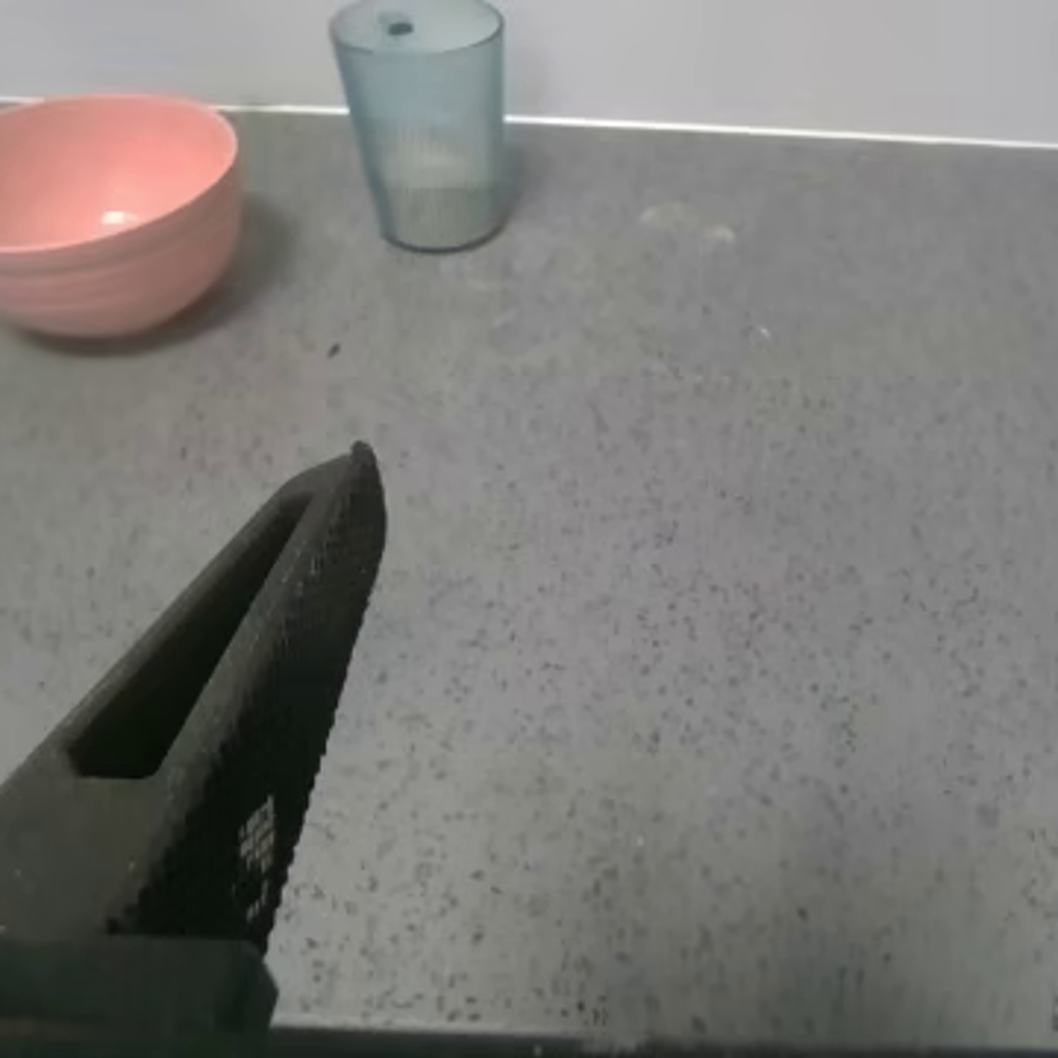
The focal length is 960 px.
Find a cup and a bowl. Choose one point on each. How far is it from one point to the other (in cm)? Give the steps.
Cup: pixel (421, 124), depth ≈ 46.8 cm
Bowl: pixel (63, 216), depth ≈ 47.9 cm
Difference in the image plane ≈ 18.9 cm
Depth difference = 47.9 − 46.8 = 1.1 cm
Straight-line distance = √(difference in the image plane² + depth difference²) = √(18.9² + 1.1²) = 18.9 cm
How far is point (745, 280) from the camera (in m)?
0.514
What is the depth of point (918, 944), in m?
0.278
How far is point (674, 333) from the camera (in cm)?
48.0
